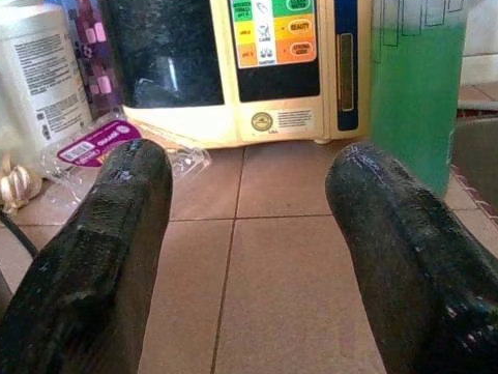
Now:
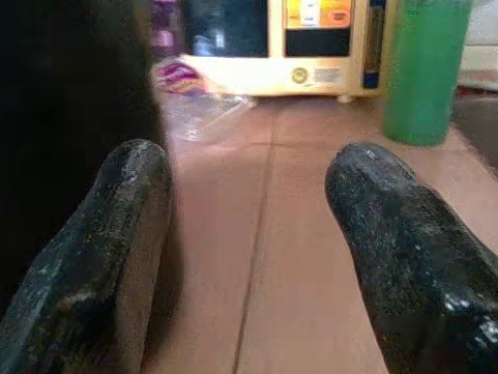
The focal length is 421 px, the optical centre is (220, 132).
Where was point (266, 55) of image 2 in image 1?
[219, 101]
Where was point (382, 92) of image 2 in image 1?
[363, 132]
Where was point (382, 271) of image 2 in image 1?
on the gripper
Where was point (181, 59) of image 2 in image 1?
[121, 114]
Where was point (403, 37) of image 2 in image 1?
[382, 75]
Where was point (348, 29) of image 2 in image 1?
[314, 63]
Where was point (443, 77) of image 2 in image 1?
[438, 117]
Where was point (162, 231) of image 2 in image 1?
on the gripper
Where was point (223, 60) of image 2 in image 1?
[168, 111]
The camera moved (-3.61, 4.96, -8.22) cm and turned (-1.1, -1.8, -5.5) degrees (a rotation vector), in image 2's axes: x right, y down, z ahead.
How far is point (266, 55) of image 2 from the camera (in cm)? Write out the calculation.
In image 1: (219, 101)
Lens distortion: small
Corrected for the turn = (219, 101) rotated by (1.1, 1.8, 5.5) degrees = (236, 94)
Disparity in y = 94 - 55 = 39 px
Pixels from centre = 94 - 132 = -38 px
Depth = (focal length * move down - pixels from centre * move ahead) / disparity = (421 * 4.96 - (-38) * (-8.22)) / 39 = (2088.16 - 312.36) / 39 = 1775.8 / 39 = 45.5 cm
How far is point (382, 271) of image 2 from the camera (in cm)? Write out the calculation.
In image 1: it moves with the camera, so can't triangulate
Depth by eye ≈ 7.5 cm
